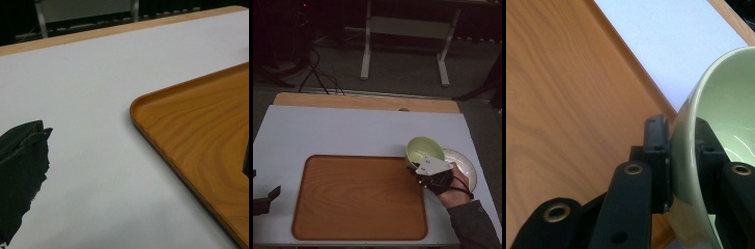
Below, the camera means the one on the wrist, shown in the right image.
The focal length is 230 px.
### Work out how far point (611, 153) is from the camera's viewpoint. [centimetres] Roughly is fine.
20 cm

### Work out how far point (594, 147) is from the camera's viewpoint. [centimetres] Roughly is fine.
20 cm

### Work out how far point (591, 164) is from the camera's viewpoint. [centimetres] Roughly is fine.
19 cm

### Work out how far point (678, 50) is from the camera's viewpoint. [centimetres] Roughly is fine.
30 cm

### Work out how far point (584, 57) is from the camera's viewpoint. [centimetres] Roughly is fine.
24 cm

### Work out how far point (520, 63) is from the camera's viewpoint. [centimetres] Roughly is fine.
22 cm

